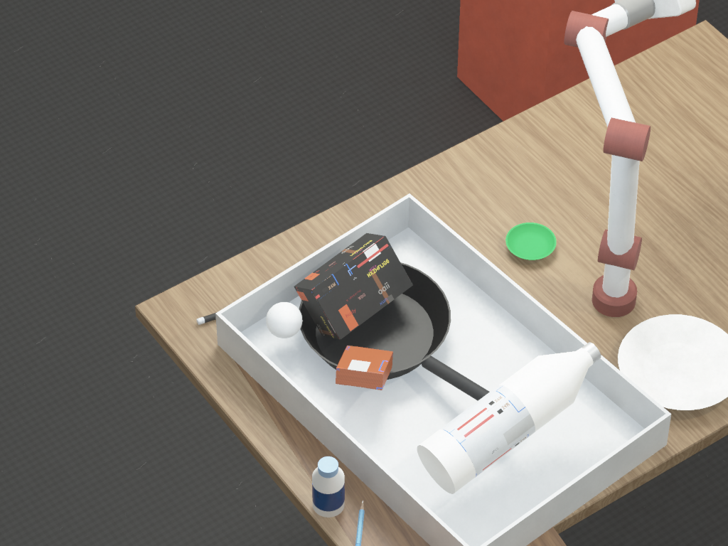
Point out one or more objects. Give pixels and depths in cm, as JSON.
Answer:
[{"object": "box", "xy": [364, 367], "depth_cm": 379.5}, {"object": "plate", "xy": [677, 361], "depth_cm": 392.2}]

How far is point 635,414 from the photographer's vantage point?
3.833 m

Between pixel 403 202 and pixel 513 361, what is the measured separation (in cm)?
33.4

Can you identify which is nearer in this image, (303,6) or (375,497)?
(375,497)

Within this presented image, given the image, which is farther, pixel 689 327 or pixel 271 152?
pixel 271 152

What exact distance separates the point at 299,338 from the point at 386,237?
252mm

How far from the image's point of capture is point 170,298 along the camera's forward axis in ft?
13.160

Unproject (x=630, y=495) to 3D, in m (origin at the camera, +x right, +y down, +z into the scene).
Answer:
(0.485, 0.403, 4.538)

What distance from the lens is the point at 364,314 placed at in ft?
12.829

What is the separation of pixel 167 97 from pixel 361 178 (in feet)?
1.533

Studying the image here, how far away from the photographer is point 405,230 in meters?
4.108

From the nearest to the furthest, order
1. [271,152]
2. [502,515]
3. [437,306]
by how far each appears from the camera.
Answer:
[502,515] → [437,306] → [271,152]

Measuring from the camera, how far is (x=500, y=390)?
370.0 centimetres

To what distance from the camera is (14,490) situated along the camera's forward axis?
4.541m

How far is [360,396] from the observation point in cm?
387.4

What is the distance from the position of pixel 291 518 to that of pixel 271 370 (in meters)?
0.734

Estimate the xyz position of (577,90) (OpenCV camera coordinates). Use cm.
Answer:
(37.0, -31.6, 433.4)

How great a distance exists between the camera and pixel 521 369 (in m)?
3.731
